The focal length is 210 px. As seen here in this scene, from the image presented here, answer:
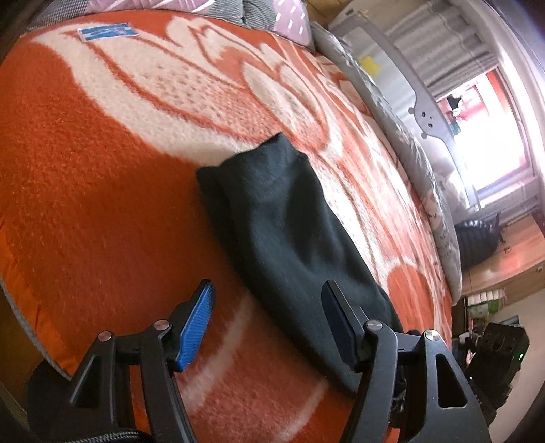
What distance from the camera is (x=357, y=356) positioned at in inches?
2.42

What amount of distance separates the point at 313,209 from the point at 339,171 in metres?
0.192

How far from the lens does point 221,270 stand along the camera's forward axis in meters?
0.146

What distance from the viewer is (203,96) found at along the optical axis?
0.202 m

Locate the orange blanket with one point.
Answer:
(85, 153)

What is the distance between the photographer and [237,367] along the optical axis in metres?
0.122

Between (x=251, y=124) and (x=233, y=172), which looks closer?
(x=233, y=172)

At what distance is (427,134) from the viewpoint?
3.760 feet

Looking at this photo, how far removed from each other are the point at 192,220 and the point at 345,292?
0.165 meters

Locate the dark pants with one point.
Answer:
(279, 218)

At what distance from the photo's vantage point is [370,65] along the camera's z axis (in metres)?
1.078

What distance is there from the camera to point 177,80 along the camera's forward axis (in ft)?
0.608

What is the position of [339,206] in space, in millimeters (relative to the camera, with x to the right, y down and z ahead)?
(107, -34, 303)

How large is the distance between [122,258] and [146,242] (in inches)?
0.77

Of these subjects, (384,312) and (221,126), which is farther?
(384,312)

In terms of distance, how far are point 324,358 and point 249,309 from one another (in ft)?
0.254

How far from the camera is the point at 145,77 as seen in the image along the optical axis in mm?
157

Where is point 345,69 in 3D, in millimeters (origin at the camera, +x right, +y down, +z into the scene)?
(370, -760, 738)

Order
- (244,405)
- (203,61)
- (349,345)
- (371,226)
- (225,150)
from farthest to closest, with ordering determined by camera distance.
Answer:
1. (371,226)
2. (203,61)
3. (225,150)
4. (244,405)
5. (349,345)
